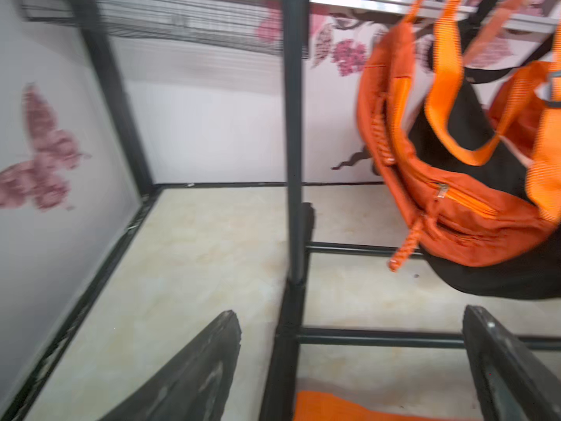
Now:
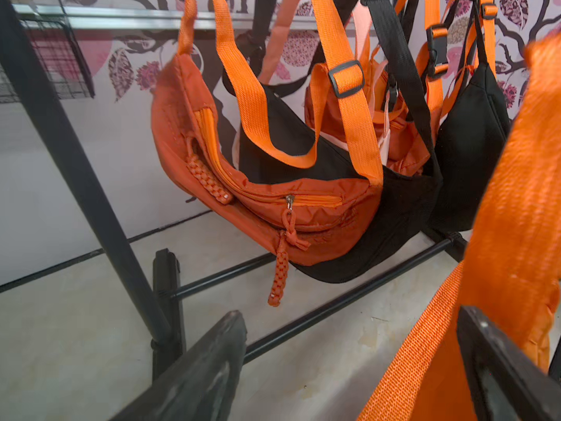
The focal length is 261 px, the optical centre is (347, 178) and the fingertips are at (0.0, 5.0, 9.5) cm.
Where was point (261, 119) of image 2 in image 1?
[447, 100]
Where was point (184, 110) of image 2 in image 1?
[387, 73]
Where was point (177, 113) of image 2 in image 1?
[381, 74]
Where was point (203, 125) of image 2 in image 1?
[397, 91]
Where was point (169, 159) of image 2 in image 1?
[362, 109]
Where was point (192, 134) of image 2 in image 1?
[385, 96]
